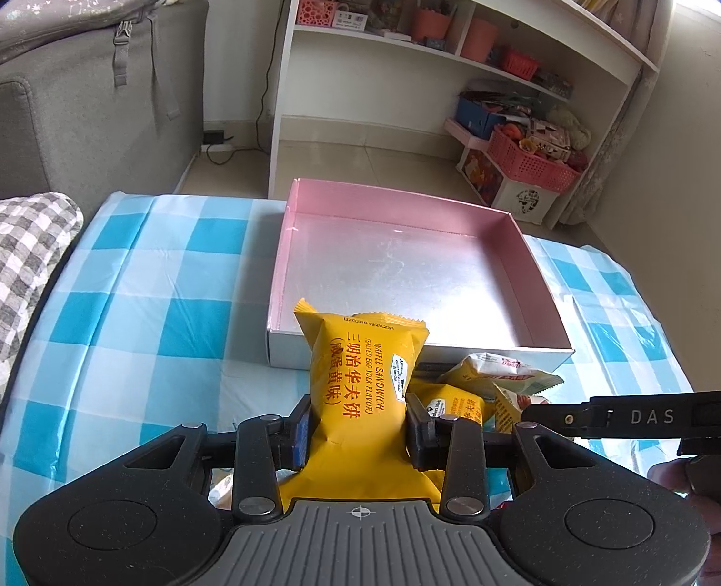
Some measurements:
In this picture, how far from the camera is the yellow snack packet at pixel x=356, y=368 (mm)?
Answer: 133 millimeters.
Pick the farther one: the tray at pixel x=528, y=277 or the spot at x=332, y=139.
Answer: The spot at x=332, y=139.
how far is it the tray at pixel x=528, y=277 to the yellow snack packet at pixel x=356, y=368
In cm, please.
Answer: 28.6 centimeters.
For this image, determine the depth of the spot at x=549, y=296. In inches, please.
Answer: 12.3 inches.
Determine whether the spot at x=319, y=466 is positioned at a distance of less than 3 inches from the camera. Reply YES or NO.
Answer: NO.
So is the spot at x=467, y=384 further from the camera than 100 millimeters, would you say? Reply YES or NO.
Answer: YES.
